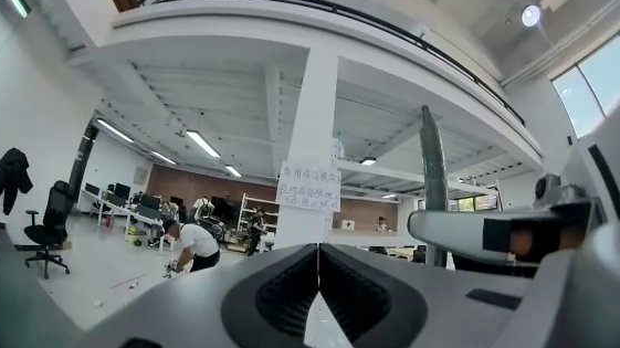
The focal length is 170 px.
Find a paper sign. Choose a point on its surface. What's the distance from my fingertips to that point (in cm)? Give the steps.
Where the fingertips would meet: pixel (328, 239), depth ≈ 11.0 cm
Paper sign: pixel (313, 188), depth ≈ 75.3 cm
Forward = object depth - fingertip depth = 75.3 - 11.0 = 64.3 cm
Right of the fingertips ≈ -2.5 cm
Down from the fingertips ≈ 6.3 cm
Distance = √(forward² + right² + down²) = √(64.3² + (-2.5)² + 6.3²) = 64.7 cm
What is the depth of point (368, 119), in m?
2.208
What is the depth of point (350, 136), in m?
2.712
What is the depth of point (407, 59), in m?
1.245
